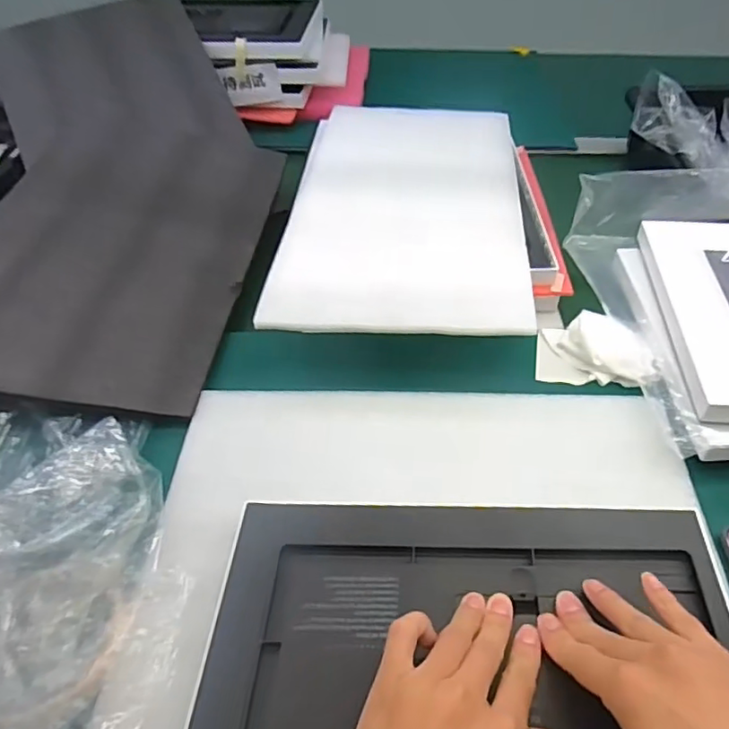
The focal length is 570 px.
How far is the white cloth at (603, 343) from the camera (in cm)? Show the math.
Edge pixels: (538, 352), (652, 356)
Real size: about 10.2 cm
Size in pixels = sqrt((652 - 538)^2 + (356 - 352)^2) = 114 px
Depth = focal length * real size / size in pixels = 570 * 10.2 / 114 = 51.0 cm
